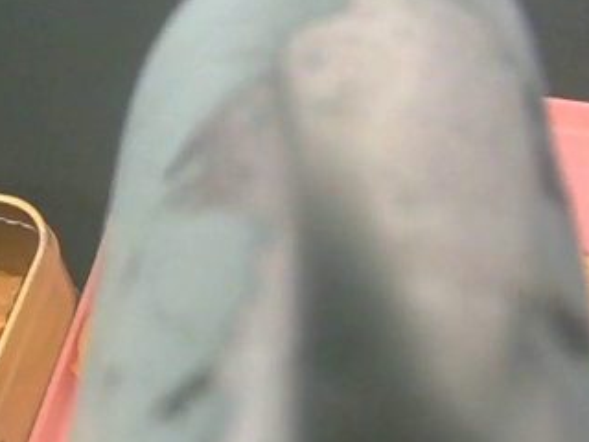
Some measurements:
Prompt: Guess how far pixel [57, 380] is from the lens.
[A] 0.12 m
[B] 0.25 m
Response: B

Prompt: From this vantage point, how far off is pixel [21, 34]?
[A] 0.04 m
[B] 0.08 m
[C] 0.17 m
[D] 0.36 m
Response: D

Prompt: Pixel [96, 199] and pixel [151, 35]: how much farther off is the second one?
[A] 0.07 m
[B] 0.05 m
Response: B

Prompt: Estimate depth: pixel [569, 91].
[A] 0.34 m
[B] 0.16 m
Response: A

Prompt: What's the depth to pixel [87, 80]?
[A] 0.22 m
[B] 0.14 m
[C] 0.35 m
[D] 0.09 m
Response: C

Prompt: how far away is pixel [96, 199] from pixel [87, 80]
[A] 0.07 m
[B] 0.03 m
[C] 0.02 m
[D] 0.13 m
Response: A

